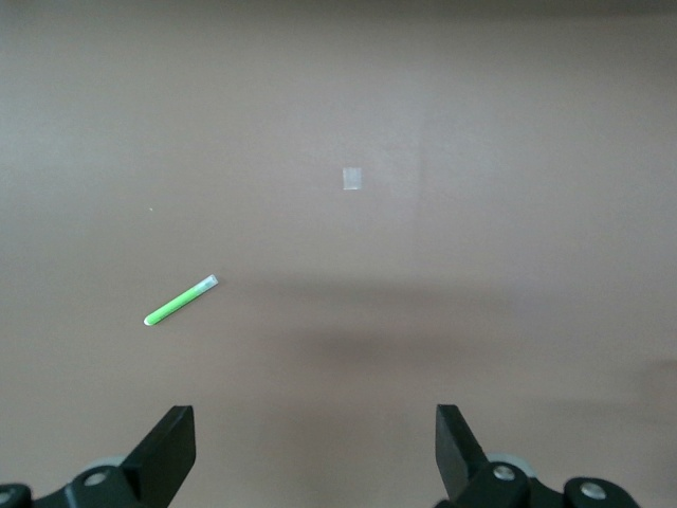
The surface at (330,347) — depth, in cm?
Approximately 60.4cm.
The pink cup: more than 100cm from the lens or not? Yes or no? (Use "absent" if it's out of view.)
absent
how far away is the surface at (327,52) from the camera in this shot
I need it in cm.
That's 55.3cm.
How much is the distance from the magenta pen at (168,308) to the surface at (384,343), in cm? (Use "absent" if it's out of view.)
absent
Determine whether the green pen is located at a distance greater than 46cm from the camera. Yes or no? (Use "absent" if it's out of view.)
Yes
